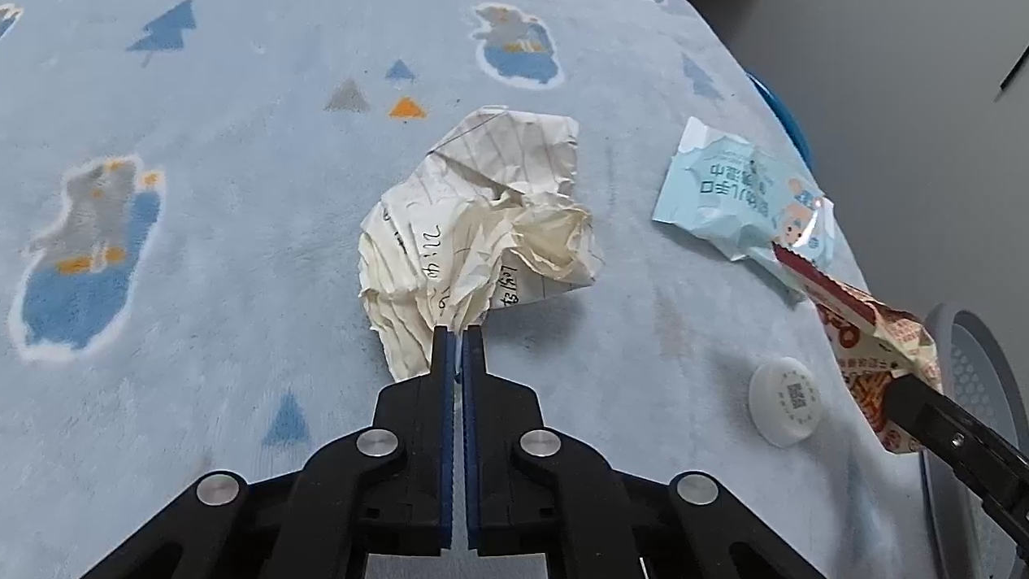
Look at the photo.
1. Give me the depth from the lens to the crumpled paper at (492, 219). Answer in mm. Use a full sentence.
Looking through the camera, the crumpled paper at (492, 219) is about 142 millimetres away.
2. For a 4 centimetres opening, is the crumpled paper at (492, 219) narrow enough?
No.
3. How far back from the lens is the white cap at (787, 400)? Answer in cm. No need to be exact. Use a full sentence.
The z-distance from the camera to the white cap at (787, 400) is 16 centimetres.
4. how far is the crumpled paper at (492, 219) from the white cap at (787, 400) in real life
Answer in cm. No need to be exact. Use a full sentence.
The Euclidean distance from the white cap at (787, 400) to the crumpled paper at (492, 219) measures 15 centimetres.
